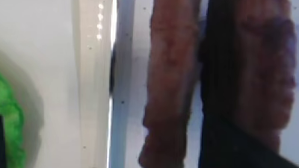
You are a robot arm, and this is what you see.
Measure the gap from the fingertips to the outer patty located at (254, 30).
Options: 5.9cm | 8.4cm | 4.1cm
5.9cm

